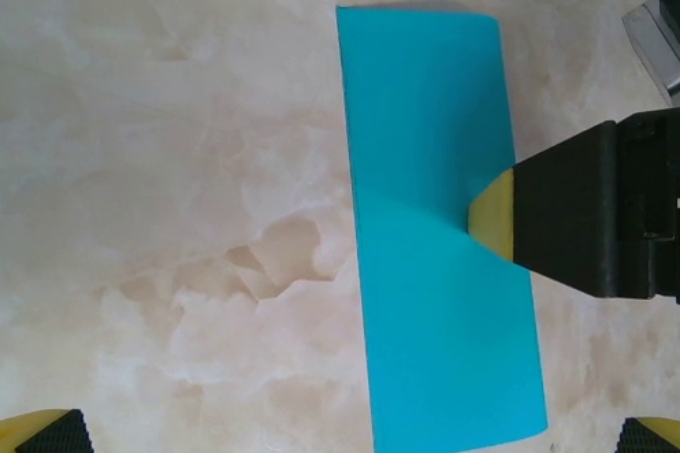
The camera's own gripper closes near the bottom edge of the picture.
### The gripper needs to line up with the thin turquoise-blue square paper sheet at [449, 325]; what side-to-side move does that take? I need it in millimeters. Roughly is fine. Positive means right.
46

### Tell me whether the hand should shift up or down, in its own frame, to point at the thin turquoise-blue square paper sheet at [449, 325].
down

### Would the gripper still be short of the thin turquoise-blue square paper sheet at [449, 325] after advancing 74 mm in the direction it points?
yes

